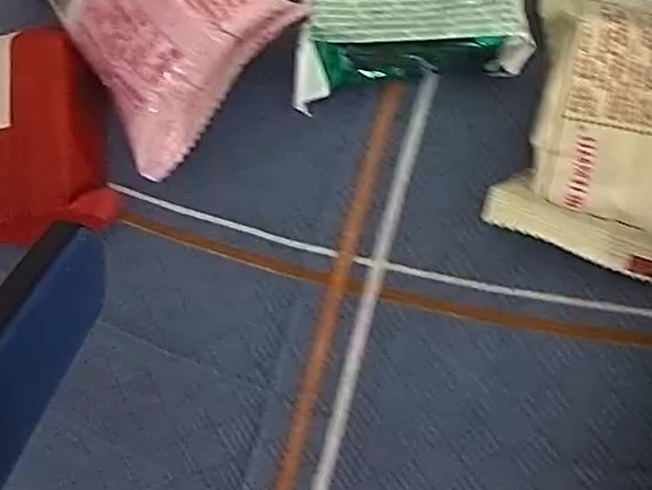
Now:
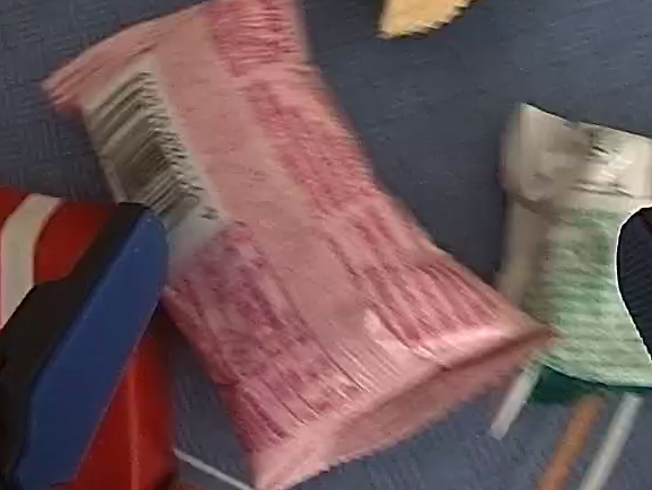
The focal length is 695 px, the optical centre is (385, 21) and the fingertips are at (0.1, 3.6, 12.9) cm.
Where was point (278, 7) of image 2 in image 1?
out of view
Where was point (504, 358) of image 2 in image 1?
[274, 24]
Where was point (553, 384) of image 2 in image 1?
[337, 64]
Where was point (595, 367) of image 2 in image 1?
[344, 30]
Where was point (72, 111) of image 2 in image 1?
out of view
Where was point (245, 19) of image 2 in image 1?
out of view
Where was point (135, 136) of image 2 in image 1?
out of view
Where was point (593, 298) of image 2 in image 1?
out of view
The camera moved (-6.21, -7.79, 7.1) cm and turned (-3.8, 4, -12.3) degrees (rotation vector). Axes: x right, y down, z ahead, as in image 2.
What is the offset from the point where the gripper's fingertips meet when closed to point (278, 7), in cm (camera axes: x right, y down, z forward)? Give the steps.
Same point in image 1: out of view, so can't triangulate
Depth ≈ 14.5 cm
Right of the camera = (x − centre x) × depth / focal length = (278 − 385) × 14.5 / 695 = -2.2 cm
Down from the camera = (y − centre y) × depth / focal length = (7 − 21) × 14.5 / 695 = -0.3 cm
Offset = (right, down, depth) − fingertips = (-2.2, -0.3, 14.5) − (0.1, 3.6, 12.9) = (-2.3, -3.9, 1.6) cm
Between the fingers? no
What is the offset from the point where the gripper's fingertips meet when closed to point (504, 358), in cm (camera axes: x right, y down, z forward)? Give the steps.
Same point in image 1: (274, 24)
Lens distortion: too large to triangulate
Depth ≈ 11.0 cm
Right of the camera ≈ 2.1 cm
Down from the camera ≈ 5.9 cm
Offset = (right, down, depth) − fingertips = (2.1, 5.9, 11.0) − (0.1, 3.6, 12.9) = (2.0, 2.3, -1.9) cm
Between the fingers? maybe
